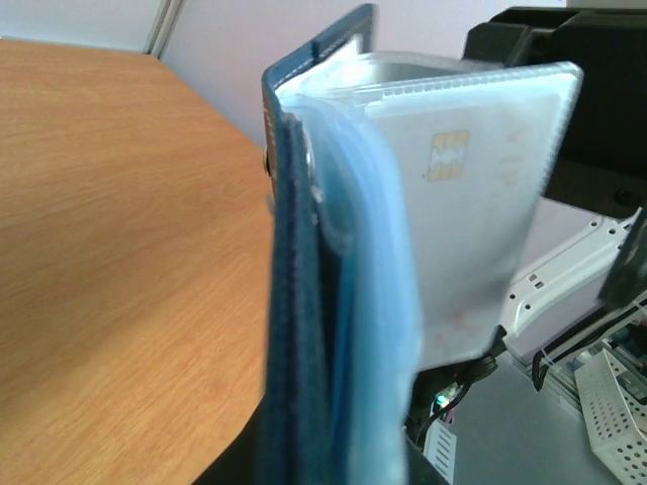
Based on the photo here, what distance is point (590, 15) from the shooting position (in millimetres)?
135

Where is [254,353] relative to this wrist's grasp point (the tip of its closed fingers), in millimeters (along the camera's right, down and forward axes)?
(-71, 88, 327)

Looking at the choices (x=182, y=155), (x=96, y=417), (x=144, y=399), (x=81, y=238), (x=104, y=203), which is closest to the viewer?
(x=96, y=417)

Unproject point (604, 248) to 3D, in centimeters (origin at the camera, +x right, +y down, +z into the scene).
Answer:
(29.4, 0.9, 40.7)

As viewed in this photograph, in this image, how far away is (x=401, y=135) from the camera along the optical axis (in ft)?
0.258

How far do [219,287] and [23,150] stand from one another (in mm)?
266

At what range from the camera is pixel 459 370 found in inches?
17.57

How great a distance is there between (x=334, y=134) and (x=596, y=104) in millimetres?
119

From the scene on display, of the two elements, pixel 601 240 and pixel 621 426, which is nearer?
pixel 601 240

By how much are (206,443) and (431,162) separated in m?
0.328

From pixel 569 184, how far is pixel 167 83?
2.532 ft

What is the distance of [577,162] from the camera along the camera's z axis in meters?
0.153

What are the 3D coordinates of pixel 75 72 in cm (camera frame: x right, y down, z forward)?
(-37.8, -25.8, 60.4)

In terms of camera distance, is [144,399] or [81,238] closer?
[144,399]

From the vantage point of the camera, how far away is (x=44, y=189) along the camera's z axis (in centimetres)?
41.6

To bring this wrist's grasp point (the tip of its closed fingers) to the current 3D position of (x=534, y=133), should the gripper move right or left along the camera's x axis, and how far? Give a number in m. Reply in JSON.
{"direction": "right", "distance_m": 0.045}

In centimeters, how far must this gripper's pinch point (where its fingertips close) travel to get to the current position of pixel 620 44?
13.8

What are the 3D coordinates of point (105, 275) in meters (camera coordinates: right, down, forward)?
(-0.210, 0.035, 0.386)

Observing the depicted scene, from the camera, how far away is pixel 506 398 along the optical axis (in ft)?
2.104

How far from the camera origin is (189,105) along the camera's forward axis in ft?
2.449

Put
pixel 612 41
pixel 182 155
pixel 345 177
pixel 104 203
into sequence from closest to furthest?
pixel 345 177 < pixel 612 41 < pixel 104 203 < pixel 182 155

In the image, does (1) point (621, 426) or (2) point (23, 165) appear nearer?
(2) point (23, 165)

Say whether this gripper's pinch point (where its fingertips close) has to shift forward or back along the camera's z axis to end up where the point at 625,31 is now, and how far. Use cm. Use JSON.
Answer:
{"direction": "forward", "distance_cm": 2.7}

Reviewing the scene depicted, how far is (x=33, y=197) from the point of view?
0.402m

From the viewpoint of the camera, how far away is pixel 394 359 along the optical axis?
6.8 cm

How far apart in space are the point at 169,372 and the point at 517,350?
0.675 meters

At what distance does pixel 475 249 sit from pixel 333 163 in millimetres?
53
